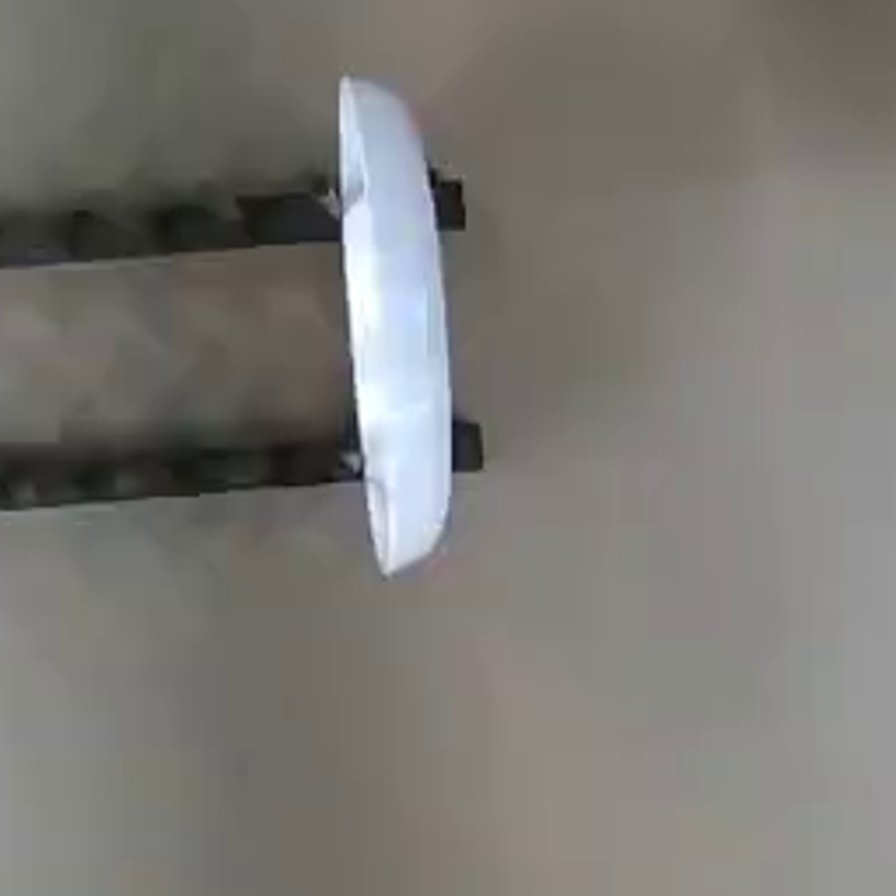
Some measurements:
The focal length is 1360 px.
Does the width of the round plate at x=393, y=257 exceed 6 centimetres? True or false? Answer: False
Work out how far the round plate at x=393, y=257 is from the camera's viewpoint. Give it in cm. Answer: Somewhere near 43.5 centimetres.
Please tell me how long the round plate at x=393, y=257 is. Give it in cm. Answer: I'd put the round plate at x=393, y=257 at 16.5 centimetres.
